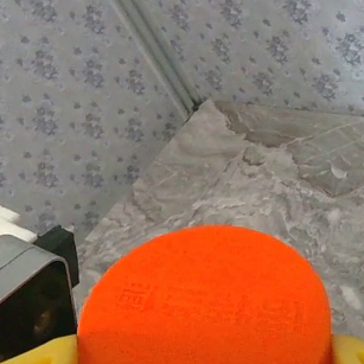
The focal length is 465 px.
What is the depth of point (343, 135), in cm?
63.5
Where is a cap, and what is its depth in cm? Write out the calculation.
Location: (204, 312)
Opposite edges: (78, 349), (331, 349)
Span in pixels = 331 - 78 = 253 px
Real span: about 4.7 cm
Depth = focal length * real span / span in pixels = 465 * 4.7 / 253 = 8.6 cm
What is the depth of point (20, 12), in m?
0.678
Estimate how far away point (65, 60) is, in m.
0.741
